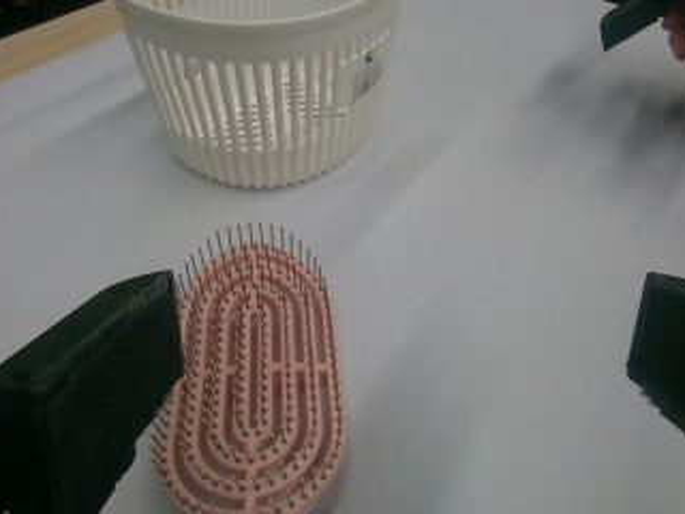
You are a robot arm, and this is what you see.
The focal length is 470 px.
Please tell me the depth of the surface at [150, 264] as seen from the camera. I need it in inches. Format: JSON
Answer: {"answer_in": 9.5}
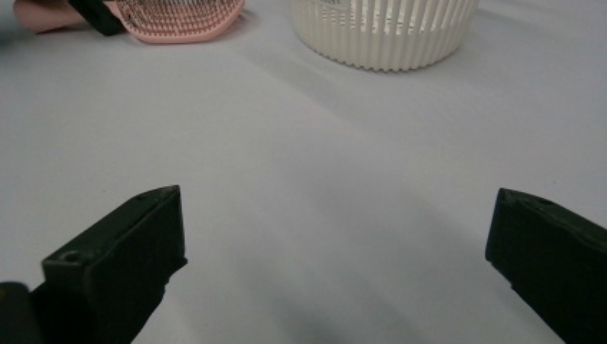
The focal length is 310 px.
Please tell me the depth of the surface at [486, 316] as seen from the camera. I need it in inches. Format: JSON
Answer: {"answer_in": 4.9}
